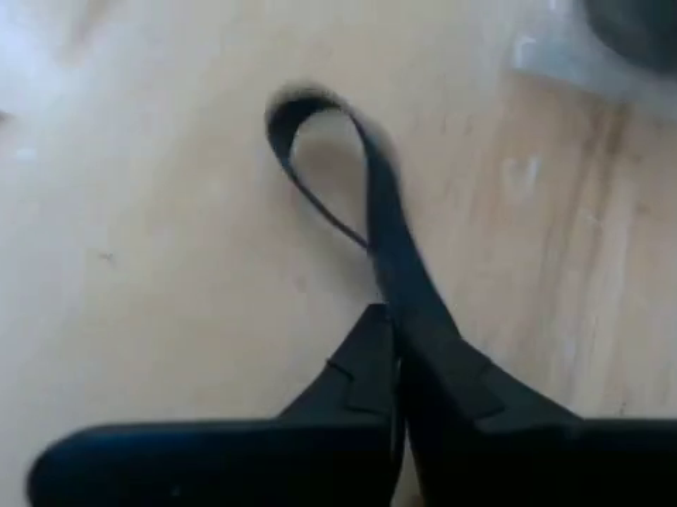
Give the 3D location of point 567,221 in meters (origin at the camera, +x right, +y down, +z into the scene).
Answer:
(0.065, -0.009, 0.128)

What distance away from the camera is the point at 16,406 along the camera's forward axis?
107 mm

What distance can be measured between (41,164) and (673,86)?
19.6 cm

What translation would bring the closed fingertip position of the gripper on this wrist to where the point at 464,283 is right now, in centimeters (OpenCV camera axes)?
(1.9, -1.0, 1.1)

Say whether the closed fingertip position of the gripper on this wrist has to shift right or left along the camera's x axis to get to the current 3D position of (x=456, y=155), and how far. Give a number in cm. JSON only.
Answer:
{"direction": "right", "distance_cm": 2.0}

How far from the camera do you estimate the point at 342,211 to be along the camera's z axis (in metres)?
0.126

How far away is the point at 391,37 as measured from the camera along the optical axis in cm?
14.8

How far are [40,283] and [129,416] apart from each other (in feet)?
0.136

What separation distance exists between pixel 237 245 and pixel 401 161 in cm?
5.2

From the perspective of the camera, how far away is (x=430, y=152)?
0.134 m

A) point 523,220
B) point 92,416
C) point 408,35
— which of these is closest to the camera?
point 92,416

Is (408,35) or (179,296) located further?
(408,35)

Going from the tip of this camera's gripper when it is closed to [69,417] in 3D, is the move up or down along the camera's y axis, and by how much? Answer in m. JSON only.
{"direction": "down", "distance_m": 0.020}

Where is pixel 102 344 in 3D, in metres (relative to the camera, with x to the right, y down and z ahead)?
(-0.057, 0.022, 0.112)

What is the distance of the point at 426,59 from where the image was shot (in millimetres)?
146

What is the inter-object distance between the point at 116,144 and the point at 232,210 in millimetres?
40

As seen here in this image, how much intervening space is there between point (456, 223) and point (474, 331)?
0.030 metres

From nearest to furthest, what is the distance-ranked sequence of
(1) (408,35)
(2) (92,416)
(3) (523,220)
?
(2) (92,416) → (3) (523,220) → (1) (408,35)

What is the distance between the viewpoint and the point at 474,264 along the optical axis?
0.122m

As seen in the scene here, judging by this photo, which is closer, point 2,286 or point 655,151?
point 2,286

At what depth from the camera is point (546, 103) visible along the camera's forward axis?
141 millimetres

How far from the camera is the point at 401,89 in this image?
0.463 feet

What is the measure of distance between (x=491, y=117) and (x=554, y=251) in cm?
4.6

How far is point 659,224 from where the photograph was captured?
0.421 feet

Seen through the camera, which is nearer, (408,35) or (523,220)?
(523,220)

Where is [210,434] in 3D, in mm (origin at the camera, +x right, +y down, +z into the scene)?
(-10, 14, 35)

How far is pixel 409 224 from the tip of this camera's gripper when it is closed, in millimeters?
31
